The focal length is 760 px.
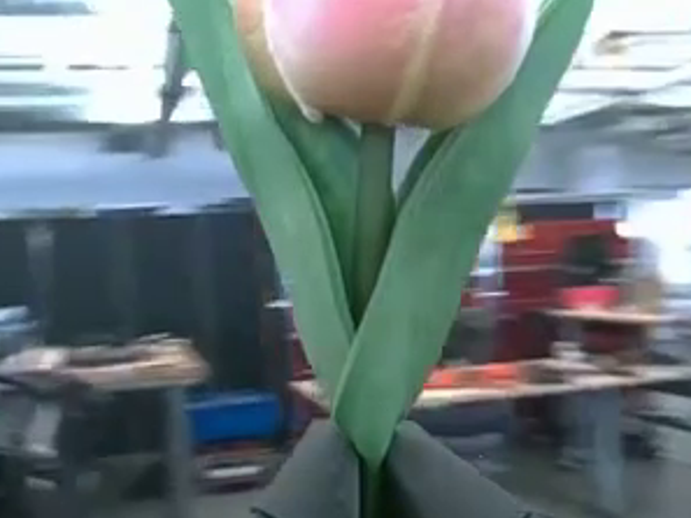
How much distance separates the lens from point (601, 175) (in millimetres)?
4888

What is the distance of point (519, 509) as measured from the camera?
0.076 meters

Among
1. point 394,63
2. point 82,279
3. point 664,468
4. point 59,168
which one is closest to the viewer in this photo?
point 394,63

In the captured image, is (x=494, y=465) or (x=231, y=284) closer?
(x=231, y=284)

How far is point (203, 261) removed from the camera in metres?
4.007

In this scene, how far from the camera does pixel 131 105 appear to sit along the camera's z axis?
4702 millimetres

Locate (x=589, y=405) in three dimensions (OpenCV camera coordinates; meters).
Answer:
(1.196, 0.729, 3.733)

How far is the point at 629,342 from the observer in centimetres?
418.8

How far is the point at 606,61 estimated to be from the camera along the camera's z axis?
452.5cm

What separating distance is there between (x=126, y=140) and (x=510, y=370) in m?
2.898

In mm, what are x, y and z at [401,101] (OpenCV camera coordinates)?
(6, -18, 90)

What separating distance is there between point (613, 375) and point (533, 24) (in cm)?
389.0

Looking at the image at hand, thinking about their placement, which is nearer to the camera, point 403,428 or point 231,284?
point 403,428

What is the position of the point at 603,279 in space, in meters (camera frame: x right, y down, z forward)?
(1.553, 0.138, 4.661)

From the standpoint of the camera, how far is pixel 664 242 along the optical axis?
4801 millimetres

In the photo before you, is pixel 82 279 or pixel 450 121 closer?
pixel 450 121

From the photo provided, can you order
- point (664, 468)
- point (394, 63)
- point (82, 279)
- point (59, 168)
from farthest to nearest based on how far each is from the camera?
point (59, 168), point (664, 468), point (82, 279), point (394, 63)

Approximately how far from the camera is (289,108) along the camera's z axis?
95 mm

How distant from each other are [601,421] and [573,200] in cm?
161.5

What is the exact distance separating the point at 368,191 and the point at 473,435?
4.466 metres

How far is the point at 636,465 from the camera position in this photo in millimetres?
4340

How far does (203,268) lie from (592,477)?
2.402 meters

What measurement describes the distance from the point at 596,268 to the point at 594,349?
62.6 cm
